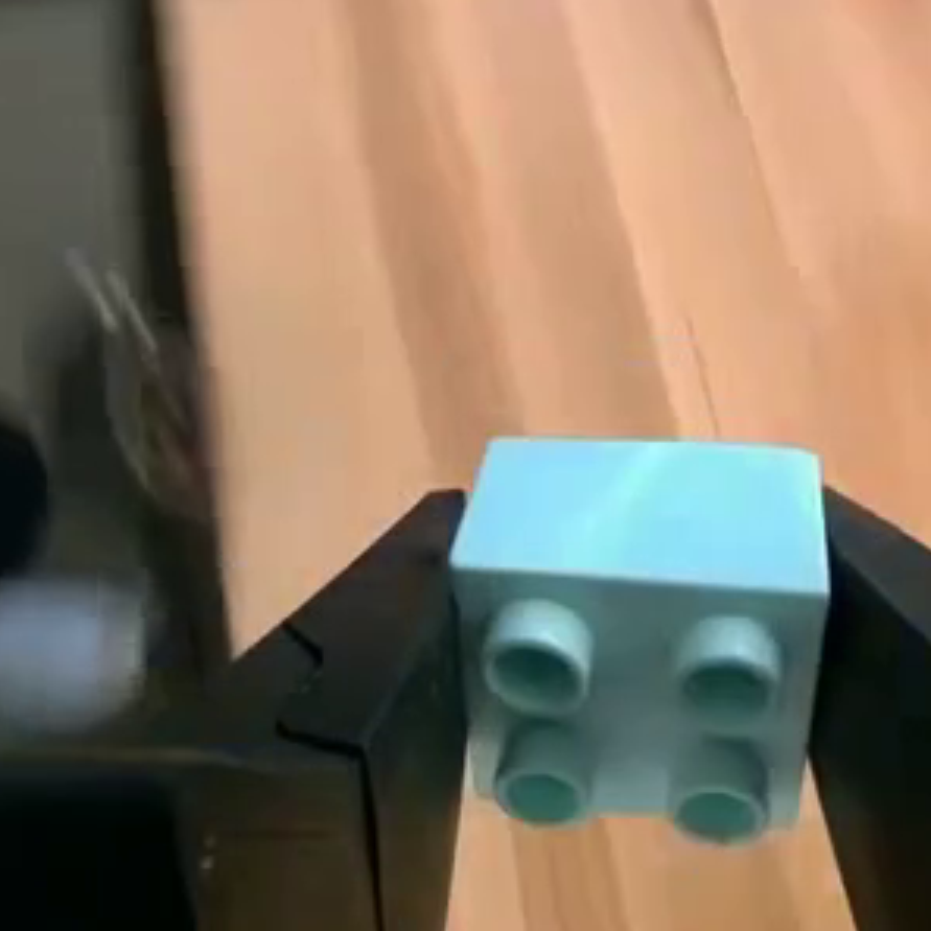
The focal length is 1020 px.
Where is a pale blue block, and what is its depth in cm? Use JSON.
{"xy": [641, 634], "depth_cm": 8.5}
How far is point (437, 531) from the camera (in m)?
0.093
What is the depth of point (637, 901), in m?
0.265
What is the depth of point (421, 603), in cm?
7.8
